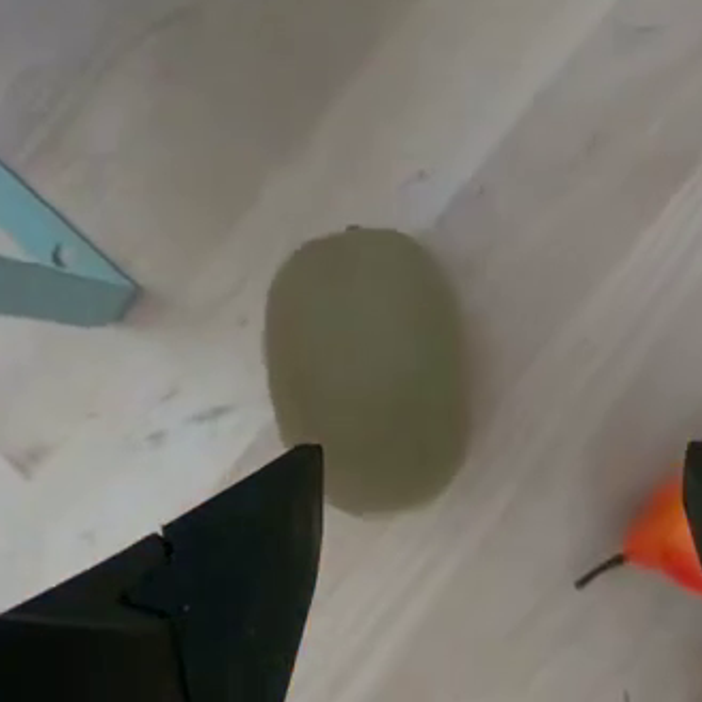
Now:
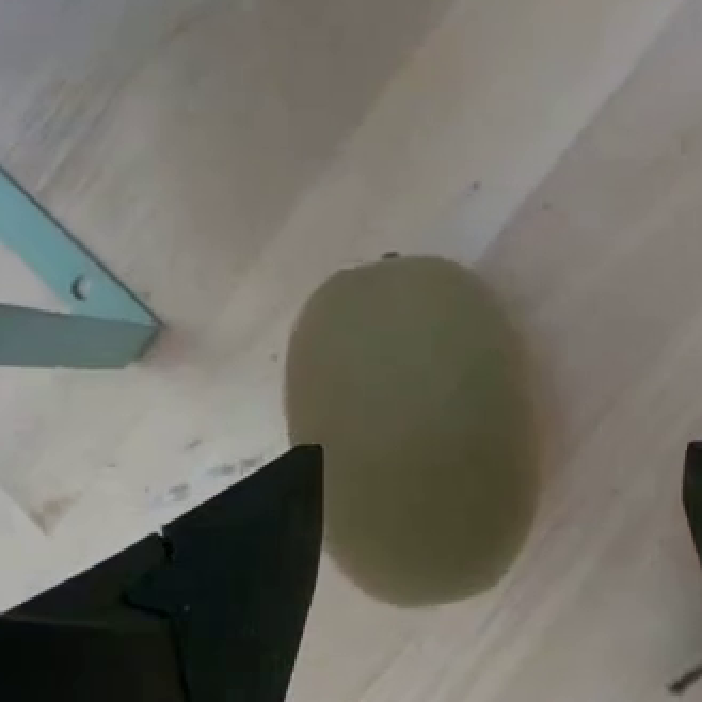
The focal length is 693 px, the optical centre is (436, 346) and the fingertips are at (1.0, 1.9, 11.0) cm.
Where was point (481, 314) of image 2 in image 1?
[429, 284]
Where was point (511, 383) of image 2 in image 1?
[450, 336]
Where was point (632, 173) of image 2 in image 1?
[550, 166]
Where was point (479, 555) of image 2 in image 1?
[424, 481]
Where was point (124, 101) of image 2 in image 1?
[100, 91]
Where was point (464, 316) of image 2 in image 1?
[413, 280]
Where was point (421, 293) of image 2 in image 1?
[380, 267]
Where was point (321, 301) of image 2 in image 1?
[288, 268]
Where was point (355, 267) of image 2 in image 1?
[324, 237]
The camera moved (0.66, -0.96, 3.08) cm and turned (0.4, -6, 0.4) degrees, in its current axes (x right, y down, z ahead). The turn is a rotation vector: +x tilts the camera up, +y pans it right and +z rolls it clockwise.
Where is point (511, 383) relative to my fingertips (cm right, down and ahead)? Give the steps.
Same point in image 1: (450, 336)
Lens distortion: small
Without the rotation = (450, 336) rotated by (-0.4, 6, -0.4) degrees = (523, 340)
Shift in y = 340 - 383 = -43 px
Pixels from centre = 340 - 346 = -6 px
Depth = (focal length * move down - pixels from centre * move ahead) / shift = (693 * (-0.96) - (-6) * 3.08) / (-43) = (-665.28 - (-18.48)) / (-43) = -646.8 / (-43) = 15.0 cm
Right of the camera = (x - centre x) * depth / focal length = (511 - 436) * 15.0 / 693 = 1.6 cm
Down from the camera = (y - centre y) * depth / focal length = (383 - 346) * 15.0 / 693 = 0.8 cm
From the fingertips = (right, down, depth) - fingertips = (1.6, 0.8, 15.0) - (1.0, 1.9, 11.0) = (0.6, -1.1, 4.0) cm
If I closed now, would that point be between the fingertips? no
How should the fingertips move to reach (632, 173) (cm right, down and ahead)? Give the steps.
Same point in image 1: (550, 166)
Lens distortion: small
Without the rotation = (550, 166) rotated by (-0.4, 6, -0.4) degrees = (625, 166)
Shift in x = 625 - 632 = -7 px, too small to triangulate
Estimated depth ~ 16.0 cm
Right of the camera = (x - centre x) * depth / focal length = (632 - 436) * 16.0 / 693 = 4.5 cm
Down from the camera = (y - centre y) * depth / focal length = (173 - 346) * 16.0 / 693 = -4.0 cm
From the fingertips = (right, down, depth) - fingertips = (4.5, -4.0, 16.0) - (1.0, 1.9, 11.0) = (3.5, -5.9, 5.0) cm
If I closed now, would that point be between the fingertips? no
